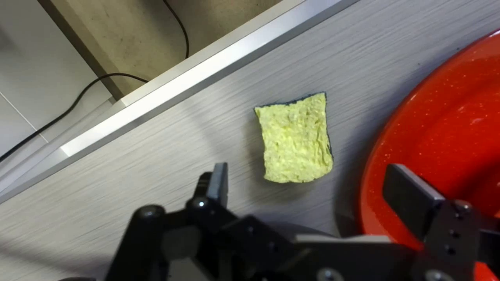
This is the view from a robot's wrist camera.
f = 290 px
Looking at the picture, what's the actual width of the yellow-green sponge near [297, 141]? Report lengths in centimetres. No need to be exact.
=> Roughly 5 centimetres
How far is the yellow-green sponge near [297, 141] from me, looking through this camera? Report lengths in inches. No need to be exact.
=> Roughly 8 inches
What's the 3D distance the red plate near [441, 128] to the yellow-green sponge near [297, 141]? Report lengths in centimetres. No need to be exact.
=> Roughly 11 centimetres
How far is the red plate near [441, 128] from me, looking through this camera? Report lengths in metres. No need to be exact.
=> Roughly 0.22 metres
